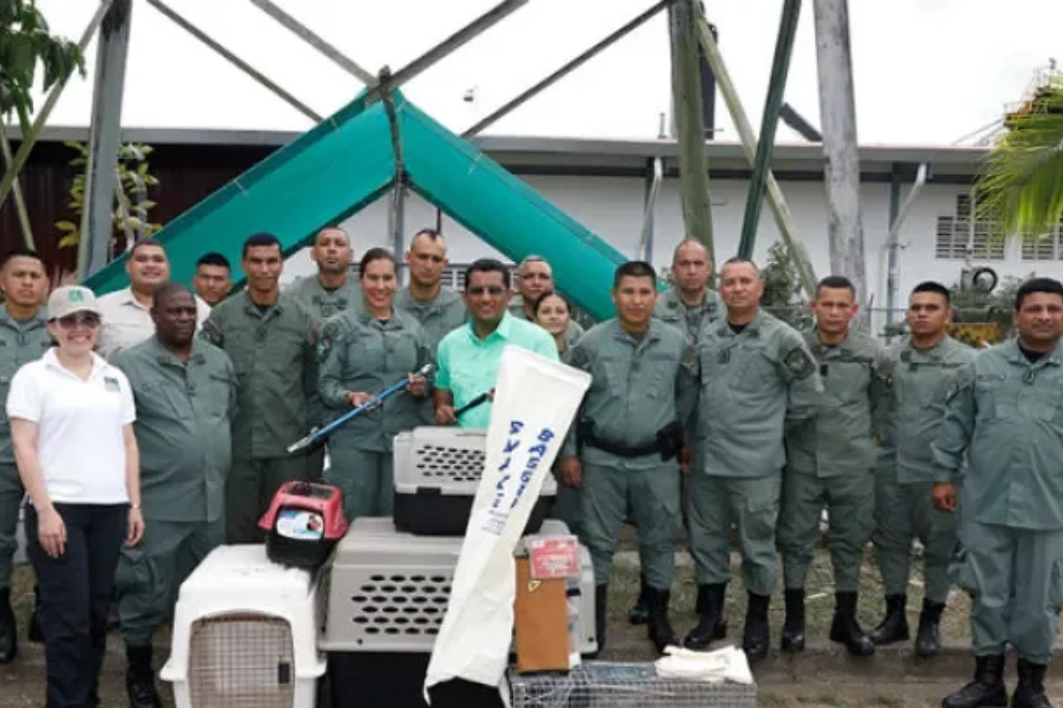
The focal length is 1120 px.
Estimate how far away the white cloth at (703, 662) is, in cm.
395.1
